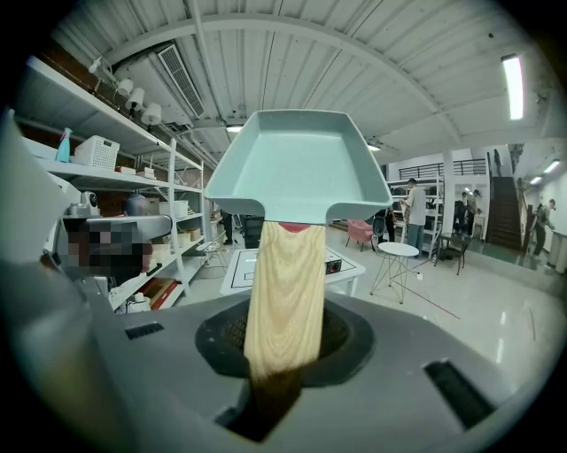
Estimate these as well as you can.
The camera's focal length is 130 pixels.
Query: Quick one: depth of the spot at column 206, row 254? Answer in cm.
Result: About 249.3 centimetres.
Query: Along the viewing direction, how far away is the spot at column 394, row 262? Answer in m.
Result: The spot at column 394, row 262 sits about 2.296 metres away.
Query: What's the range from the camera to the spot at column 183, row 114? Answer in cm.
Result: I'd estimate 141.0 centimetres.
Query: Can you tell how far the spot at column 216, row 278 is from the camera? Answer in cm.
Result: Its depth is about 200.7 centimetres.
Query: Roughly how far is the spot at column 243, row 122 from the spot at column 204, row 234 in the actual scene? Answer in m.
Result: The distance is about 2.365 metres.
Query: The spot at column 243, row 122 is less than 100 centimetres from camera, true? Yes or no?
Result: no
